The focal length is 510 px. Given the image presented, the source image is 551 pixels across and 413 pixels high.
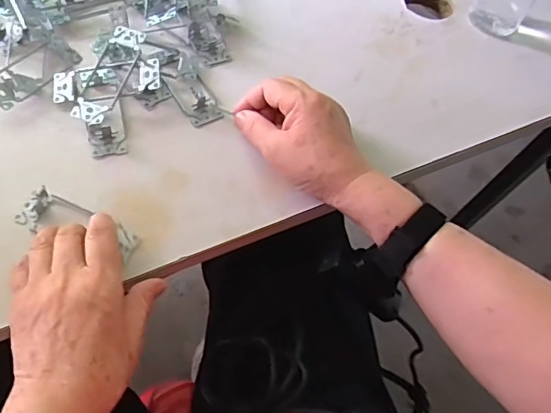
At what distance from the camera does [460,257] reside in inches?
15.72

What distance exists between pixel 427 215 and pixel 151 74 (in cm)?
27.5

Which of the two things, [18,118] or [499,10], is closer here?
[18,118]

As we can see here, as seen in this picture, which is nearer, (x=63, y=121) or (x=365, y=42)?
(x=63, y=121)

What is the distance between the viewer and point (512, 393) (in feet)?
1.263

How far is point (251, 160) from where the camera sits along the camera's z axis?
1.562 ft

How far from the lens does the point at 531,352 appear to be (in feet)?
1.209

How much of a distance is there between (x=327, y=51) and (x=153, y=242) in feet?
0.956

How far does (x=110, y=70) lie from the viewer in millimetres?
499

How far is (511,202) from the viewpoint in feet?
4.370

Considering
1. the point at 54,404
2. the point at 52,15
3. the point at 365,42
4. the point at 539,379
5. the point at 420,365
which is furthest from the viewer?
the point at 420,365

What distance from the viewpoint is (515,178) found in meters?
1.001

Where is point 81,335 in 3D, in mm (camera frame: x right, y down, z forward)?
(-125, 82, 315)

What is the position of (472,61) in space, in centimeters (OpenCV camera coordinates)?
(20.4, -15.7, 57.6)

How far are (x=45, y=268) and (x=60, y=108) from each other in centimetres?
19.5

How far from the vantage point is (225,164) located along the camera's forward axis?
0.472m

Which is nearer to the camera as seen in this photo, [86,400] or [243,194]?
[86,400]

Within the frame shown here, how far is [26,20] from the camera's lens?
1.592 ft

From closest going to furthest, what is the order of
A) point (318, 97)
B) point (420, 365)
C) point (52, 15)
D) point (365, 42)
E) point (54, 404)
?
point (54, 404) → point (318, 97) → point (52, 15) → point (365, 42) → point (420, 365)

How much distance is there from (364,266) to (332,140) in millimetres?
107

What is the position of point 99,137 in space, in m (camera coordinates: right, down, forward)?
(-0.167, -0.066, 0.457)

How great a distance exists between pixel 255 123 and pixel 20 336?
0.862ft

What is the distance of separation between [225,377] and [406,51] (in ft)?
1.293
